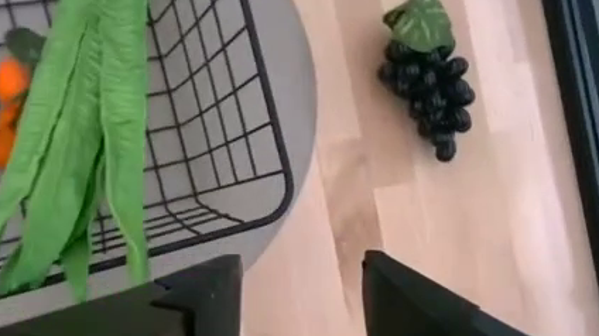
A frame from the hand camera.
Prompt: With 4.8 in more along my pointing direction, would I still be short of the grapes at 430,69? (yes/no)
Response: yes

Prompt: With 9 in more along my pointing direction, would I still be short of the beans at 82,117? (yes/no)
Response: no

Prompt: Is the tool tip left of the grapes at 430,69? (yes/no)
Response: yes

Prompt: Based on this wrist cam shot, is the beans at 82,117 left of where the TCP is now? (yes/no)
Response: yes

